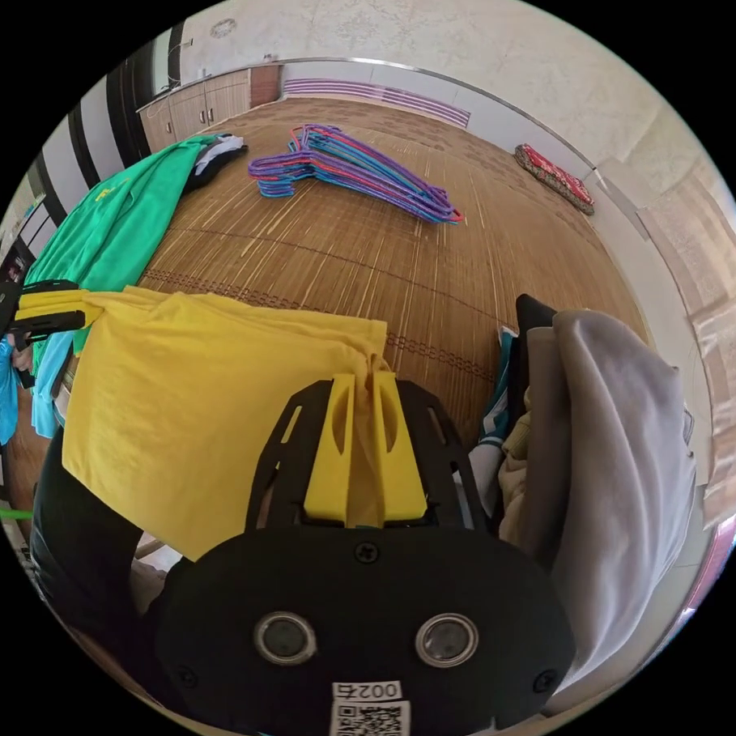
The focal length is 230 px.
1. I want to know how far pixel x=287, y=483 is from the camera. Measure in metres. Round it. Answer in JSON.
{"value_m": 0.06}
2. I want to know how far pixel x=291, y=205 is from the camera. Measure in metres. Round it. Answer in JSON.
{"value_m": 0.29}
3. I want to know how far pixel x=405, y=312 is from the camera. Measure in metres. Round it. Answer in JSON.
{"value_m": 0.25}
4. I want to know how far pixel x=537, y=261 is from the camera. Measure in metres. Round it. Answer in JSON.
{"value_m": 0.38}
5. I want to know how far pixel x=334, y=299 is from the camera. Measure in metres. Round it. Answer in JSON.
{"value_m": 0.23}
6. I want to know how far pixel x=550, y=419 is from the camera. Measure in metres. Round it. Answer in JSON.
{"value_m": 0.09}
